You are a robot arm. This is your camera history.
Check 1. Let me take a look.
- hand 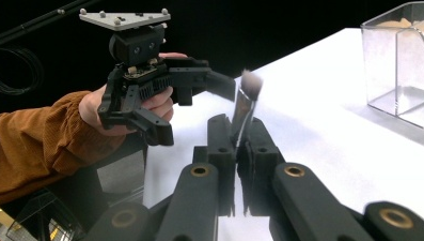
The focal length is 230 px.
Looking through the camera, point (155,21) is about 0.232 m away.
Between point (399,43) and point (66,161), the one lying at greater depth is point (66,161).
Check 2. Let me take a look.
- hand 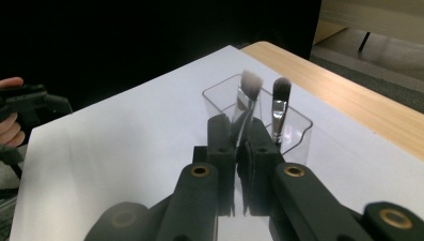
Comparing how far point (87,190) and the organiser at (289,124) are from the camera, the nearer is the organiser at (289,124).
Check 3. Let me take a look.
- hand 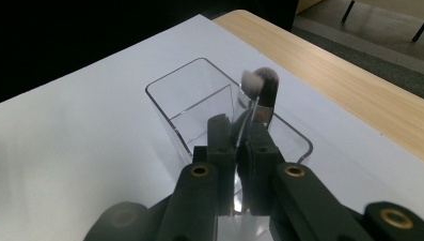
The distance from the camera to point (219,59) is 0.368 m.
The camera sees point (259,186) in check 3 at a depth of 0.079 m.
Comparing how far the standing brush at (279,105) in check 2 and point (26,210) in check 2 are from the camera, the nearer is the standing brush at (279,105) in check 2.
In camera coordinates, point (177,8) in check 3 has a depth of 0.842 m.
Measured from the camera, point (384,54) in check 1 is 0.229 m away.
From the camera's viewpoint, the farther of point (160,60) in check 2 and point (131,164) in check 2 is point (160,60) in check 2.
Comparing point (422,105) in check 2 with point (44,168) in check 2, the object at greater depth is point (422,105) in check 2.
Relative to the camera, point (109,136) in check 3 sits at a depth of 0.301 m.
